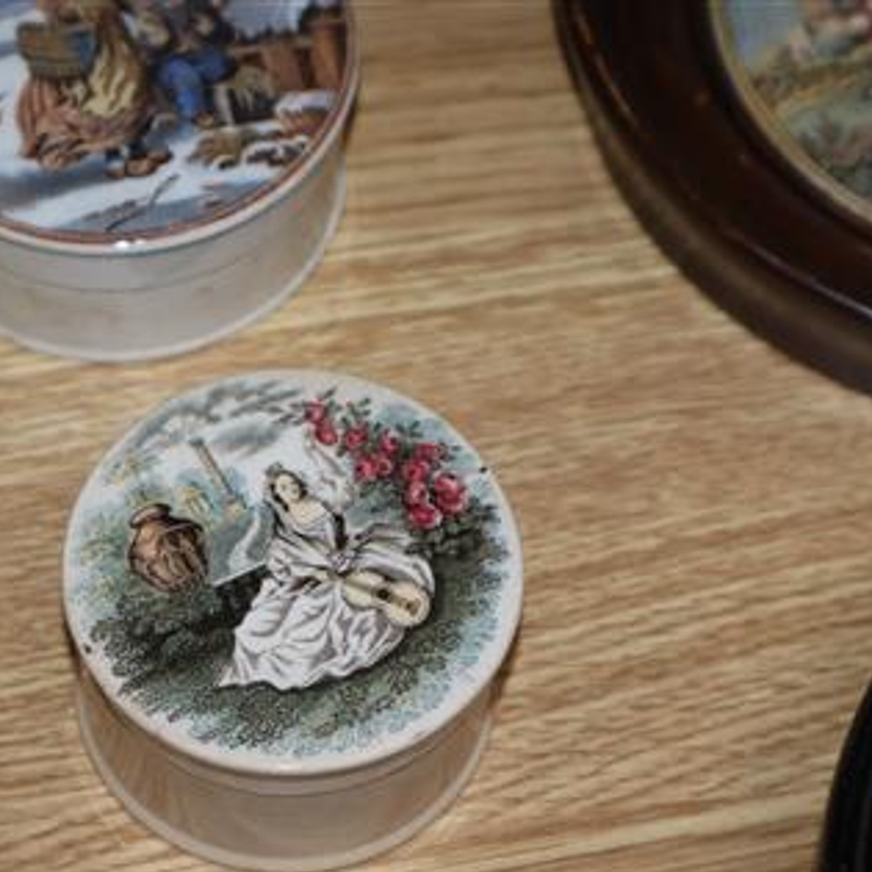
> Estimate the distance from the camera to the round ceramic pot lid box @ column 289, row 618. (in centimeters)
About 72.2 cm
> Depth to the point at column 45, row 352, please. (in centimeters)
About 81.2 cm
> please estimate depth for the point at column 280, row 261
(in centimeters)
About 80.7 cm
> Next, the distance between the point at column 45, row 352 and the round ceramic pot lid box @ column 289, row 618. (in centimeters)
About 12.8 cm
